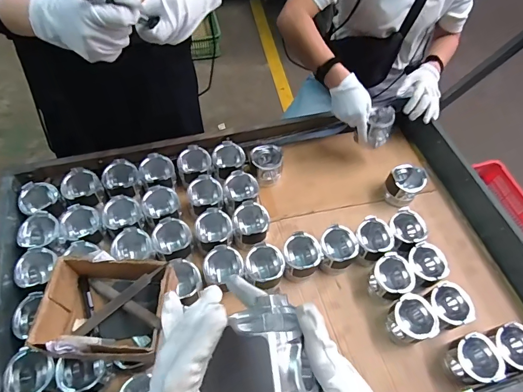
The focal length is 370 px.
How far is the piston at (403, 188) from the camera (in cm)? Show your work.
Edge pixels: (406, 163), (406, 206)
Real size ~ 10.8 cm
Size in pixels = 206 - 163 = 43 px
Distance from the camera = focal length * real size / size in pixels = 370 * 10.8 / 43 = 92.9 cm
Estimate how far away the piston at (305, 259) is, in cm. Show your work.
Edge pixels: (300, 231), (300, 280)
Real size ~ 11.1 cm
Size in pixels = 280 - 231 = 49 px
Distance from the camera = focal length * real size / size in pixels = 370 * 11.1 / 49 = 83.8 cm
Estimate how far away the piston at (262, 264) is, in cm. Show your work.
Edge pixels: (265, 243), (266, 291)
Real size ~ 10.3 cm
Size in pixels = sqrt((266 - 265)**2 + (291 - 243)**2) = 48 px
Distance from the camera = focal length * real size / size in pixels = 370 * 10.3 / 48 = 79.4 cm
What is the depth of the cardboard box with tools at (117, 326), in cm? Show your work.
Edge pixels: (27, 343), (172, 267)
Real size ~ 29.0 cm
Size in pixels = sqrt((172 - 27)**2 + (343 - 267)**2) = 164 px
Distance from the camera = focal length * real size / size in pixels = 370 * 29.0 / 164 = 65.4 cm
